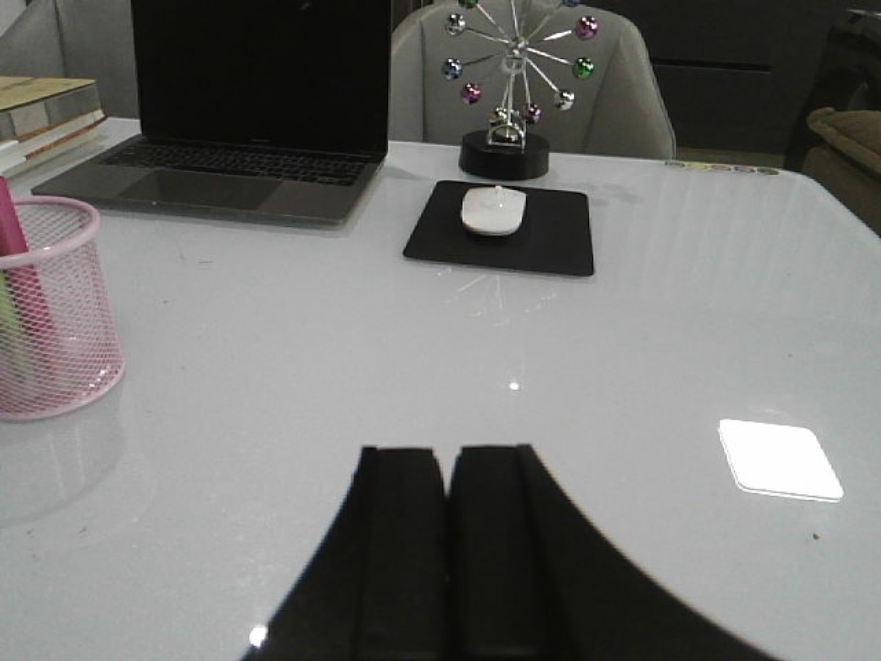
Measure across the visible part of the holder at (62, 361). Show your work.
Physical size ~ 12.3 cm
Edges: (61, 198), (61, 412)
Apparent size = 412 - 198 = 214 px
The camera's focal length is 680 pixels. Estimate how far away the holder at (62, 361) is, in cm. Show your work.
Depth = focal length * physical size / apparent size = 680 * 12.3 / 214 = 39.1 cm
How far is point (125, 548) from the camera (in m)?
0.304
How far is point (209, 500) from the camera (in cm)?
33.1
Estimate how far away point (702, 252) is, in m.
0.615
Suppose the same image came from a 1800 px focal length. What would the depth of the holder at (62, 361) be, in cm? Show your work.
Depth = focal length * physical size / apparent size = 1800 * 12.3 / 214 = 103.5 cm
